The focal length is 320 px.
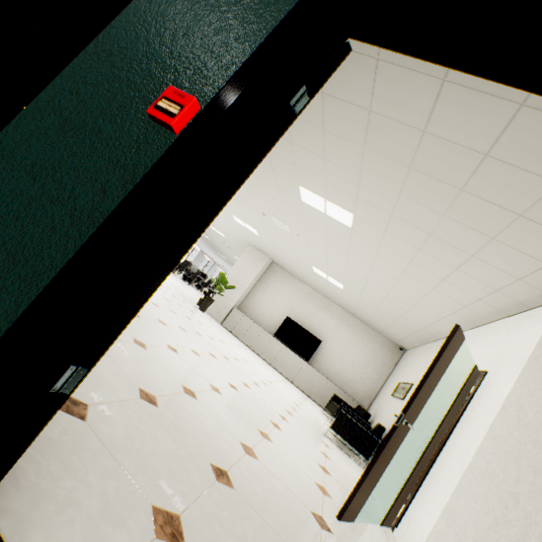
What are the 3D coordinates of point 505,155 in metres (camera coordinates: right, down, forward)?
(1.74, -0.86, 2.38)

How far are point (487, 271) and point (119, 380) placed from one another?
4023mm

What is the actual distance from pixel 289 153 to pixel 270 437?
3.55 metres

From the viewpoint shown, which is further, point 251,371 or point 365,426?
point 251,371

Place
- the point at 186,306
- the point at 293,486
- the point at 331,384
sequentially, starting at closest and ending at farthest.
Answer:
the point at 293,486, the point at 186,306, the point at 331,384

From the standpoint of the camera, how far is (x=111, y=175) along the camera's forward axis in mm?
979

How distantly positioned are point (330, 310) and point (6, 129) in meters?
10.6

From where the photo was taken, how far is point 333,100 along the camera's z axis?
2956 mm

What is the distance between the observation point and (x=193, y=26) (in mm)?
1133

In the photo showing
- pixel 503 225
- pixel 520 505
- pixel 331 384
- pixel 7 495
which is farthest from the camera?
pixel 331 384

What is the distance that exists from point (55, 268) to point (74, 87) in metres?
0.75

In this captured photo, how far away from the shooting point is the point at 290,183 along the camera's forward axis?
16.8 ft

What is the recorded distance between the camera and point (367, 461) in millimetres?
5784

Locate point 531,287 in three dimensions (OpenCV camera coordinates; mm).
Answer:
(2821, 174, 3571)

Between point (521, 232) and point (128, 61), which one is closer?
point (128, 61)

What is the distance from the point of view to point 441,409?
5255 mm

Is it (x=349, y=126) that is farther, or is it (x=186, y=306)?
(x=186, y=306)

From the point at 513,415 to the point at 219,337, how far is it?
621 cm

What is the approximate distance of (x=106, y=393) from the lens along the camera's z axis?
6.53 ft

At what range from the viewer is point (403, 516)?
3719mm

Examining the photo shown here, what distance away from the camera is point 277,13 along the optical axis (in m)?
1.07

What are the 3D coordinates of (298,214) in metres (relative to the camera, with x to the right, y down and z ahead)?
(0.52, -1.10, 6.10)

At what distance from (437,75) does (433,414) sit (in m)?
4.96
